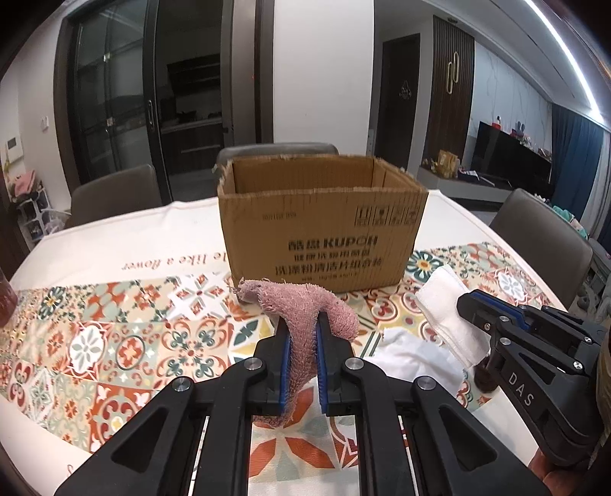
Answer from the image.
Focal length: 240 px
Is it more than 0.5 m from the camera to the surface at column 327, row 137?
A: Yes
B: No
A: Yes
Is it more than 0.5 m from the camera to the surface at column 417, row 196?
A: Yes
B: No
B: No
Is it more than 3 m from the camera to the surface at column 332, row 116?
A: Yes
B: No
B: No
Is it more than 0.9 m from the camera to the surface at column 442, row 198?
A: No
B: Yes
A: No
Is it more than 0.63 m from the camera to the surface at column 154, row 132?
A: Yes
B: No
A: Yes
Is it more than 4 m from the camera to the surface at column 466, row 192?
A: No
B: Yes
A: No
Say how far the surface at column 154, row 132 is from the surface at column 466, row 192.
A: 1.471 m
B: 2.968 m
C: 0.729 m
B: 2.968 m
